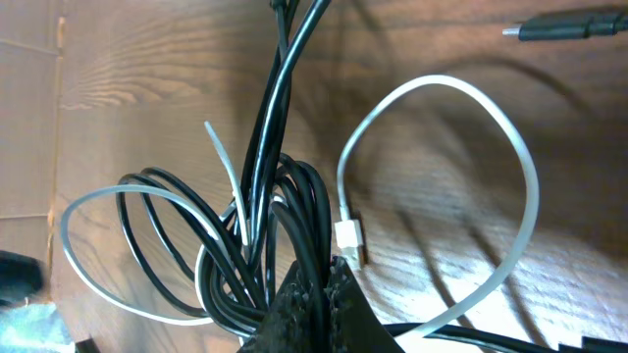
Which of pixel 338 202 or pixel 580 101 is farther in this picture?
pixel 338 202

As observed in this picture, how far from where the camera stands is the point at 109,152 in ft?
1.543

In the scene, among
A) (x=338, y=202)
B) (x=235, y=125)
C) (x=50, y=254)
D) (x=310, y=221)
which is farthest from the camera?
(x=50, y=254)

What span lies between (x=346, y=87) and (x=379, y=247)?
0.089m

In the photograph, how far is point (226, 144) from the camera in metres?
0.259

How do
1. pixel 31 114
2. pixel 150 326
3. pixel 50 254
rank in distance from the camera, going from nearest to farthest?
1. pixel 150 326
2. pixel 31 114
3. pixel 50 254

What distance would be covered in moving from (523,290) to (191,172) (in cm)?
26.5

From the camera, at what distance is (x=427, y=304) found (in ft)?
0.476

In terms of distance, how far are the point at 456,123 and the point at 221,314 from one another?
0.416ft

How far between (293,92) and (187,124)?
145mm

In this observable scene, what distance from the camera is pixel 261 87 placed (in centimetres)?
22.9

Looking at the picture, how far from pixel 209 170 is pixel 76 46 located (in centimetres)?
58.2

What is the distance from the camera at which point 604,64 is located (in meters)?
0.106

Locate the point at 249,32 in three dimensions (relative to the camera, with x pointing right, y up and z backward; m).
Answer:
(-0.047, 0.108, -0.241)

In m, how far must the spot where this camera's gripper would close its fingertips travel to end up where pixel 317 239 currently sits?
0.016

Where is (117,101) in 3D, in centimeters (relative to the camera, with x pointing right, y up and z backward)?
(-27.6, 10.5, -45.0)

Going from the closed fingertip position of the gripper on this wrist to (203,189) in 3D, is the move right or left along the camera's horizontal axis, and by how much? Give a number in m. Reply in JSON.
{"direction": "left", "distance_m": 0.095}

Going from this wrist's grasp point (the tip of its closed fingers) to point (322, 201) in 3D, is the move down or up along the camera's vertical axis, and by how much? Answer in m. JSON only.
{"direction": "up", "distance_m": 0.026}

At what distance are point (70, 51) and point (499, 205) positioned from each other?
843 millimetres

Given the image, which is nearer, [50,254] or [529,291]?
[529,291]

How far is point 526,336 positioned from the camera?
11.9cm

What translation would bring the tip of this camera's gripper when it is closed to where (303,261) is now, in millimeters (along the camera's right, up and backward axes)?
(-2, 11, 6)

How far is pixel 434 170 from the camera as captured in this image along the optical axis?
144mm

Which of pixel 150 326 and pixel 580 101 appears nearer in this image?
pixel 580 101

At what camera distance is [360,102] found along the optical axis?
172 mm

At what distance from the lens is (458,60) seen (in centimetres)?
13.8

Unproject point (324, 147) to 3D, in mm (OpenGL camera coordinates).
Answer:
(8, 16, -189)
